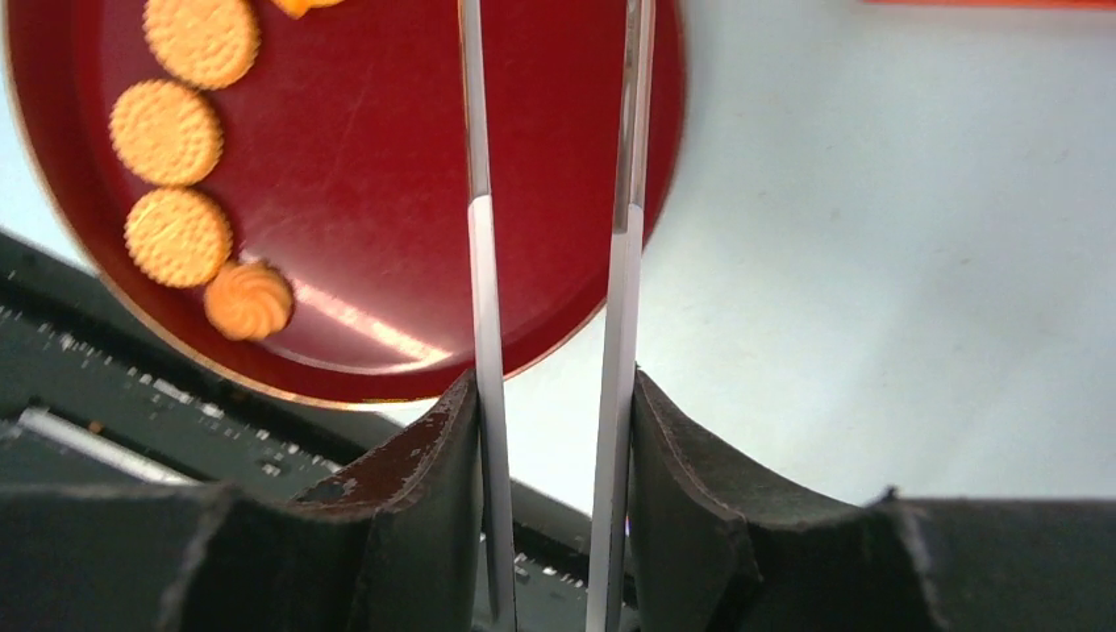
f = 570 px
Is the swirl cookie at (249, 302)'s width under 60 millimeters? yes
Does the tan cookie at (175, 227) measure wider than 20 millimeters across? yes
